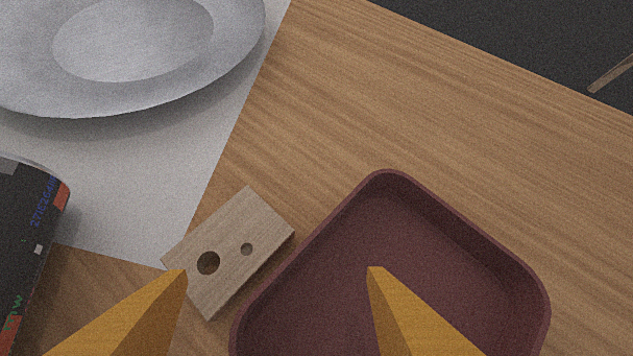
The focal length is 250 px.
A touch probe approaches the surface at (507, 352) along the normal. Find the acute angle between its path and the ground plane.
0°
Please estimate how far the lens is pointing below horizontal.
62°
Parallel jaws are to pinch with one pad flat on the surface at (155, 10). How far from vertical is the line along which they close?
0°
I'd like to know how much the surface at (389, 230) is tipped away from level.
0°
